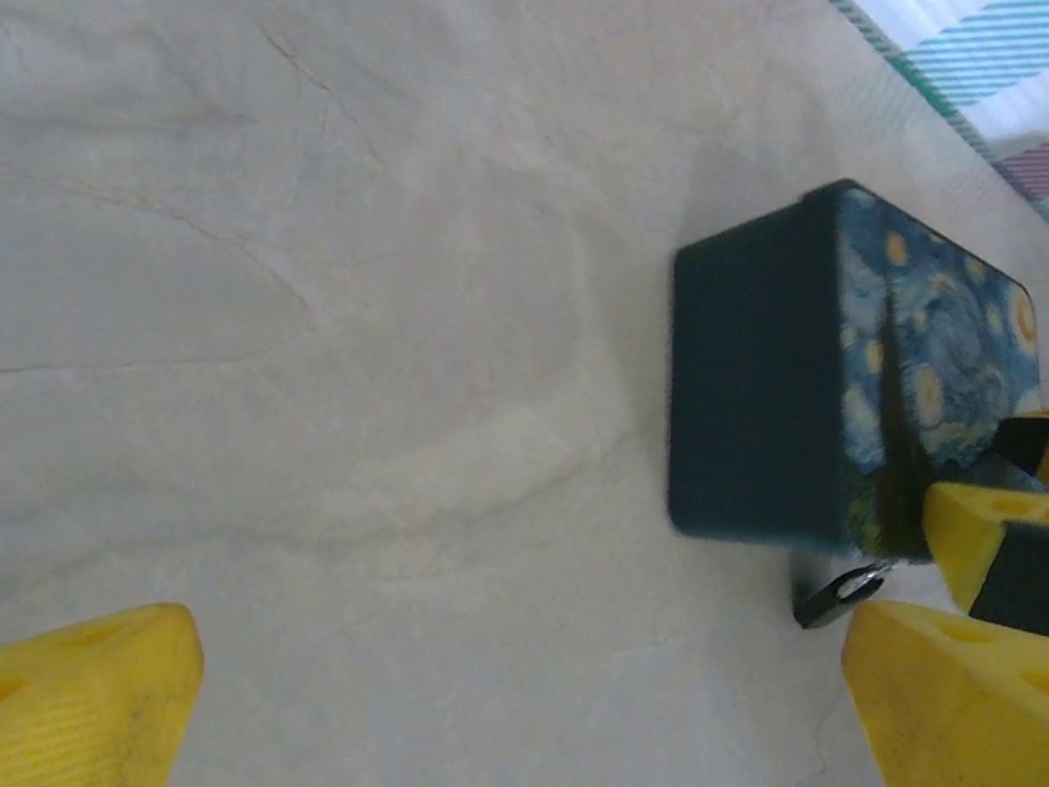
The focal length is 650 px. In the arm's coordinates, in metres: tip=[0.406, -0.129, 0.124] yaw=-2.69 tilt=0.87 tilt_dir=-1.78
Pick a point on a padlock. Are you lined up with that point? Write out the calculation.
Padlock: pixel (835, 592)
Spot straight below the gripper: (296, 587)
Gap right in the image ≈ 0.227 m
Gap up in the image ≈ -0.015 m
Image right, in the arm's axes = (cos(yaw), sin(yaw)) = (cos(-2.69), sin(-2.69)) = (-0.900, -0.436)
Image up, in the arm's axes = (-sin(yaw), cos(yaw)) = (0.436, -0.900)
Move = gap right × image right + gap up × image up = 0.227 × (-0.900, -0.436) + (-0.015) × (0.436, -0.900) = (-0.211, -0.085) m
Target = tip + move = (0.406, -0.129) + (-0.211, -0.085) = (0.195, -0.214) m
Distance to move = √((-0.211)² + (-0.085)²) = 0.227 m
Lined up (within 0.02 m)? 0.227 ≥ 0.02, so no
